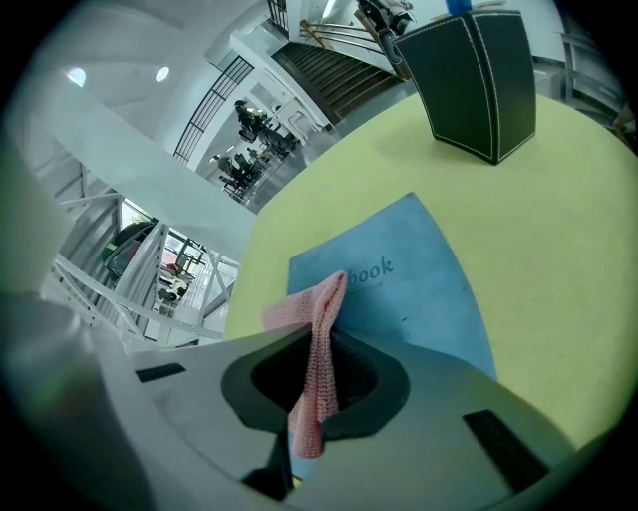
* **the spot at pixel (426, 324) depth from viewpoint:** 6.8 cm
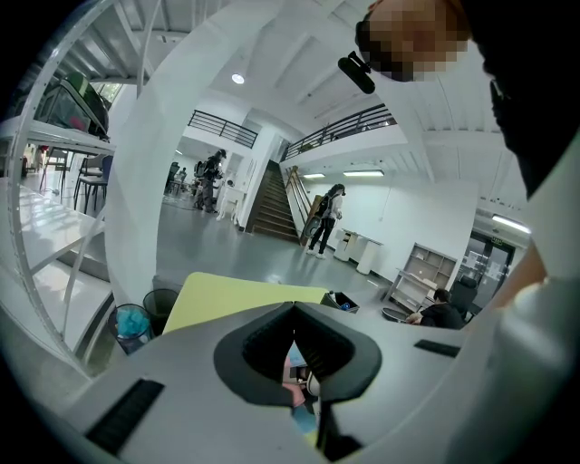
* **the spot at pixel (345, 267) depth from viewpoint:** 261.7 cm
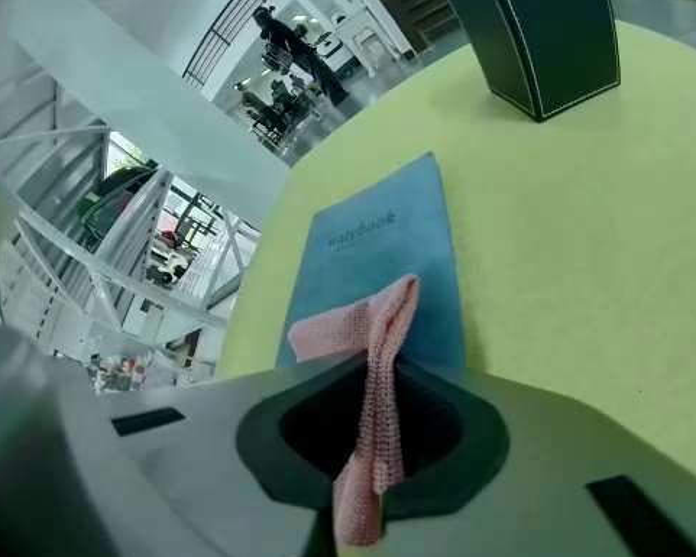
* **the spot at pixel (453, 291) depth from viewpoint:** 10.1 cm
